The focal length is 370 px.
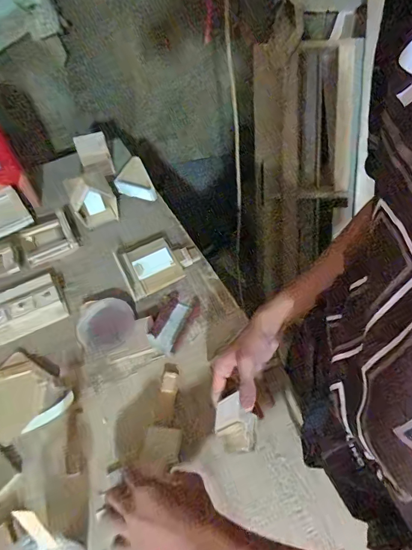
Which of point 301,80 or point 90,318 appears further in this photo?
point 301,80

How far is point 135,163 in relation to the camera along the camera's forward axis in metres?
0.901

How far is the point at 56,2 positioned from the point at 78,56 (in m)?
0.195

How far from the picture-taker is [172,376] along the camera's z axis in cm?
64.1

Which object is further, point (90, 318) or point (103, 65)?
point (103, 65)

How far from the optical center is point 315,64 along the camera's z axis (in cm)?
118.3

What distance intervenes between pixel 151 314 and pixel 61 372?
17.2 cm

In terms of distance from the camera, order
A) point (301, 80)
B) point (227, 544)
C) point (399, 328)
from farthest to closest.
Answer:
1. point (301, 80)
2. point (227, 544)
3. point (399, 328)

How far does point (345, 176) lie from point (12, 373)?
1205 millimetres

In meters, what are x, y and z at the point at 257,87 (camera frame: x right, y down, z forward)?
(0.161, -0.585, 1.105)

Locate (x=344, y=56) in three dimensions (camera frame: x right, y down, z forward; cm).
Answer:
(46.8, -74.1, 116.8)

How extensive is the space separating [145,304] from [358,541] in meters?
0.476

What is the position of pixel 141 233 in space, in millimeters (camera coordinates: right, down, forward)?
(-146, -98, 864)

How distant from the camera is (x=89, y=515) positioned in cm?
55.0

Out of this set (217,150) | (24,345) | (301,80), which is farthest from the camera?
(217,150)

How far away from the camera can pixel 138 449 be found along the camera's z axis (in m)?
0.598

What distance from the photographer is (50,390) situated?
655 mm

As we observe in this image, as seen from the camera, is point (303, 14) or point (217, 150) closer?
point (303, 14)

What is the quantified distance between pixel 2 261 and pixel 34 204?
168 mm

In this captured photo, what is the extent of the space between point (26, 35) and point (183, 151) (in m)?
0.615

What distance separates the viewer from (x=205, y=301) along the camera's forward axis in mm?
729

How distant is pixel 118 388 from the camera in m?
0.652

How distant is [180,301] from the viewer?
726 millimetres
